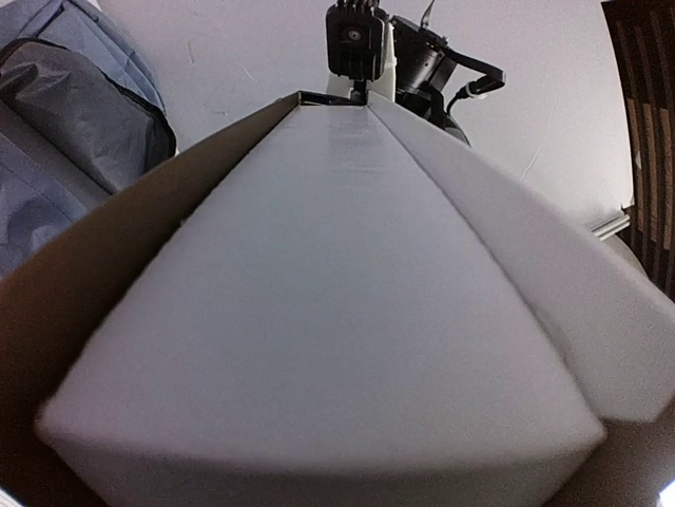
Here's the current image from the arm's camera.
<question>Say whether the point at (408,83) sits closer to the lens than the point at (600,129) does.</question>
<answer>Yes.</answer>
<question>Say whether the point at (58,127) sits closer to the lens than the point at (165,41) does.</question>
<answer>Yes.</answer>
<question>Say whether the point at (622,121) sits closer to the lens than the point at (77,203) does.</question>
<answer>No.</answer>
<question>What's the depth of the point at (604,164) in this frame, in cm? A rough figure will do. Don't use digits.</question>
<answer>Sixty-seven centimetres.</answer>
<question>Could you work out the distance between the point at (77,203) and the point at (600,129), in cm? A rough figure will do. Don't use digits.</question>
<answer>Ninety-five centimetres.</answer>
<question>distance the point at (408,83) and the point at (604,164)
[cm] A rough figure will do. Don't use digits.</question>
<answer>Seventy-one centimetres.</answer>
